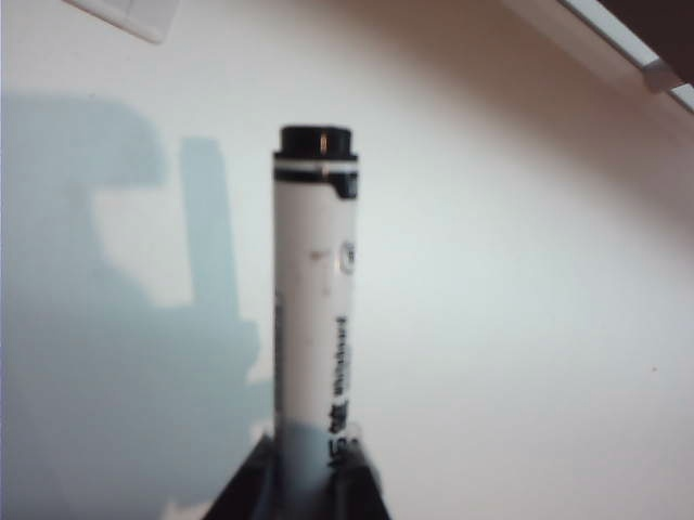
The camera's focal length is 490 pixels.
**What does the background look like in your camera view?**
It is a plain, pale wall or similar flat surface with bluish-grey shadows on its left side.

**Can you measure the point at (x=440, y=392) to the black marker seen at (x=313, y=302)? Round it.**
approximately 6 in

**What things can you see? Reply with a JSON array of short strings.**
["white and black whiteboard marker", "dark gripper fingers", "pale background surface", "shadow", "white fixture at the top left", "light-coloured bar at the top right"]

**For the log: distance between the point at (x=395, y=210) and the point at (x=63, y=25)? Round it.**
approximately 6 in

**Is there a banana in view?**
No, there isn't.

